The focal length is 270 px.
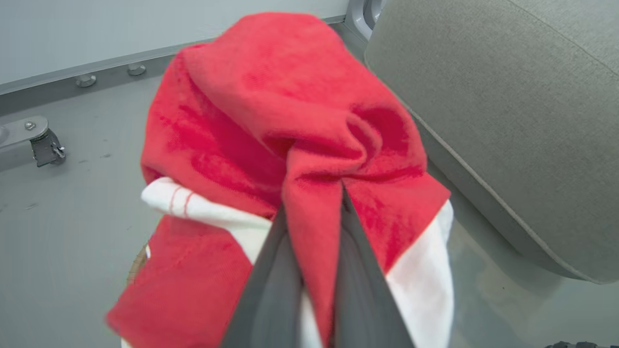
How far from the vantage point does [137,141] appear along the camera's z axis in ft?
1.61

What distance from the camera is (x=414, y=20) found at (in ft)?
1.32

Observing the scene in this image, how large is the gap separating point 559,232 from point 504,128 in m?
0.16

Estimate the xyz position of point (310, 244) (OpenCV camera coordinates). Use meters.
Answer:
(0.000, 0.018, 0.070)

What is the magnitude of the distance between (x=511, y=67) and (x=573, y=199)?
0.19m

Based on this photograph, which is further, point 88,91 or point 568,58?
point 88,91

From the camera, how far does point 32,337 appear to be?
32.7 centimetres

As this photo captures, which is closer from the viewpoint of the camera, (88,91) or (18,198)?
(18,198)

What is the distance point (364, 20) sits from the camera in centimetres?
69.8

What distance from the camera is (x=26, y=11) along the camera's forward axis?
357 mm

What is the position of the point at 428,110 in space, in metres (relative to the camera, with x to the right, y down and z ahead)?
(0.205, -0.110, 0.449)

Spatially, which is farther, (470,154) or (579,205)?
(470,154)

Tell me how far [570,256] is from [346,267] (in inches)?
18.43

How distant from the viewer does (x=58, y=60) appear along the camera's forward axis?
43.5 centimetres

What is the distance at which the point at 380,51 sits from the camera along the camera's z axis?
0.48 metres

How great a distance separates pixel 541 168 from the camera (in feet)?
1.12

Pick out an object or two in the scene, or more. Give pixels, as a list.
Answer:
- red cloth (286,108)

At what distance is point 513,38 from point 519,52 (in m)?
0.02
